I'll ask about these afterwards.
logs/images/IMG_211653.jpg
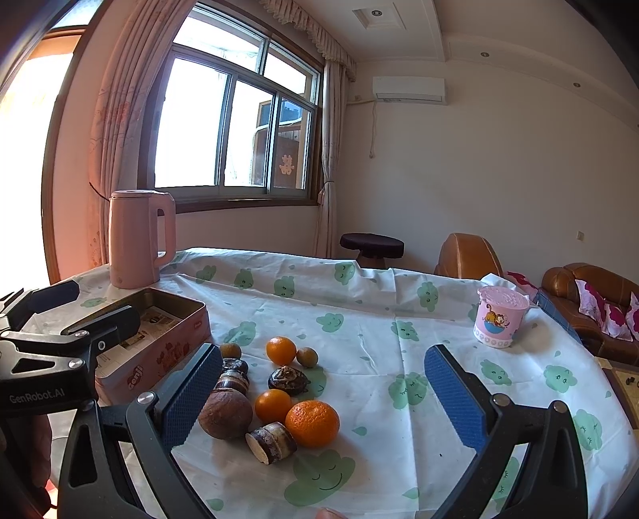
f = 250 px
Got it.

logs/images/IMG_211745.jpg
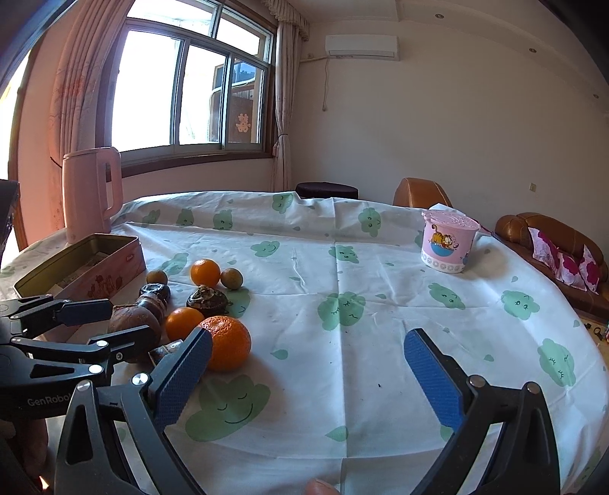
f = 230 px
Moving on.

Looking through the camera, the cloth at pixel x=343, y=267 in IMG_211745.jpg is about 32.5 cm away.
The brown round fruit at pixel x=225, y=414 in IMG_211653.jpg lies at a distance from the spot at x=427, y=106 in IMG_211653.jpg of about 284.6 cm.
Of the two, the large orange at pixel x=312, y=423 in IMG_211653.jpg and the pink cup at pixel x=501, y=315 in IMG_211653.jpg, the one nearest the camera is the large orange.
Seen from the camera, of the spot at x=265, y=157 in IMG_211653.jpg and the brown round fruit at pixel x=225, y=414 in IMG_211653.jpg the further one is the spot at x=265, y=157 in IMG_211653.jpg.
